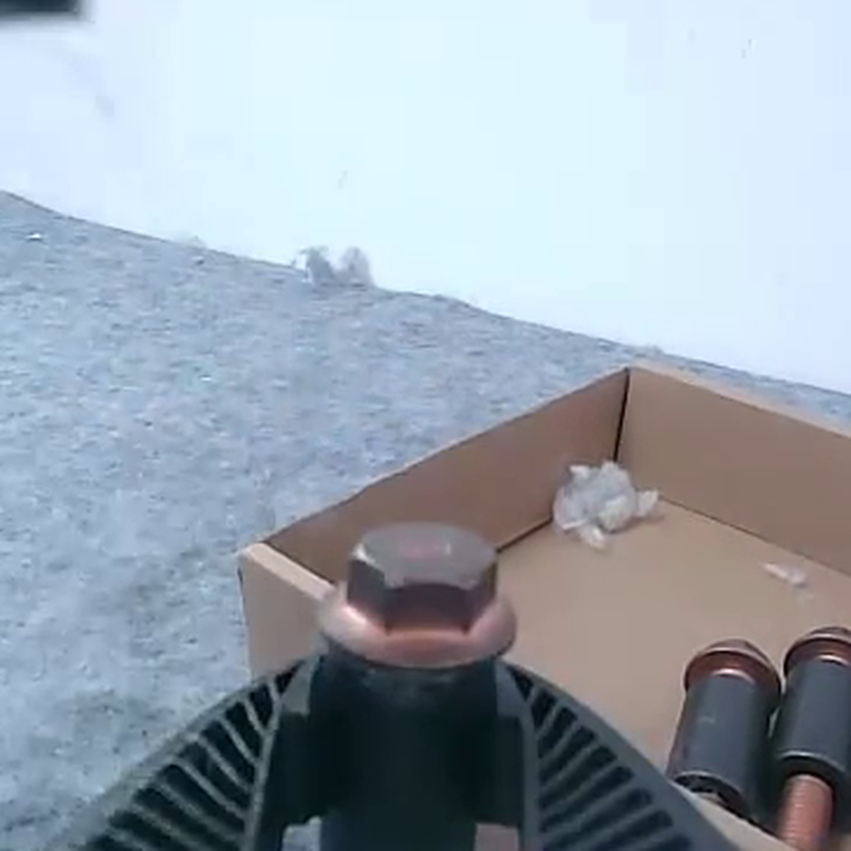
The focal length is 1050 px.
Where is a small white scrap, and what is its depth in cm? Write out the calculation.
Pixel: (600, 500)
Edges: (564, 483), (632, 521)
Size in the image = sqrt((632 - 564)**2 + (521 - 483)**2) = 78 px
Physical size ~ 2.3 cm
Depth = focal length * physical size / size in the image = 1050 * 2.3 / 78 = 31.0 cm
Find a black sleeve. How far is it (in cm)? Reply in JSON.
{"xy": [397, 810], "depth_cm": 11.6}
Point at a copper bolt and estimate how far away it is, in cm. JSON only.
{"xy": [420, 593], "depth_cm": 11.1}
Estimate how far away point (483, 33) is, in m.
0.450
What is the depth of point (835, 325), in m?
0.425
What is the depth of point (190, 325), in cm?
48.2
